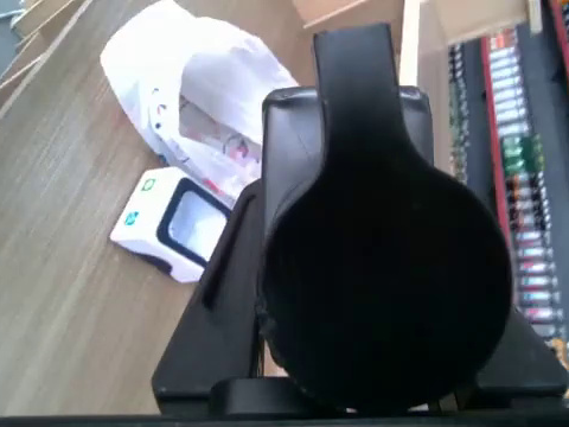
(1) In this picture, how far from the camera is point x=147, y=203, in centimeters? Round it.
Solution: 41 cm
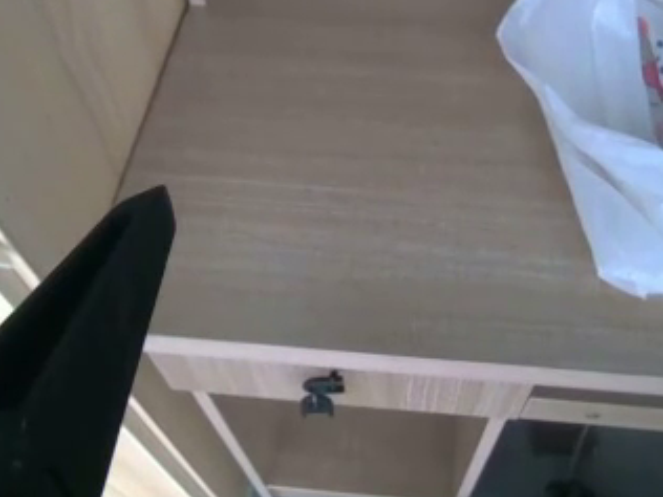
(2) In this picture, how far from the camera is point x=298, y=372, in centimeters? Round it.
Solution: 48 cm
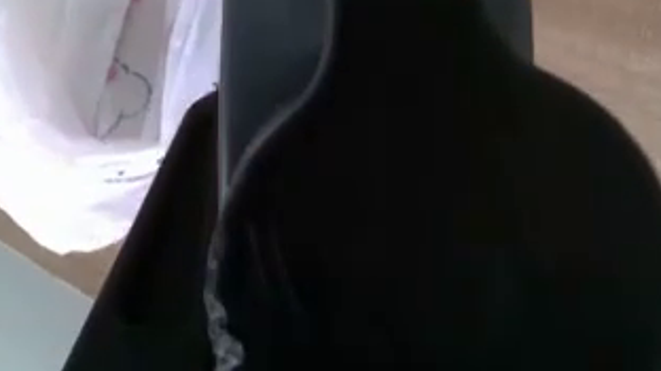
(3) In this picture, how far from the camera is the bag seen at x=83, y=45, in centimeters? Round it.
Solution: 48 cm
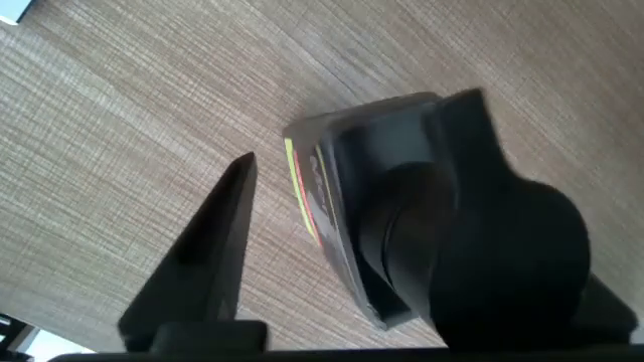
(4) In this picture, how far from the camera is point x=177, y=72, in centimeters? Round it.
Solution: 16 cm
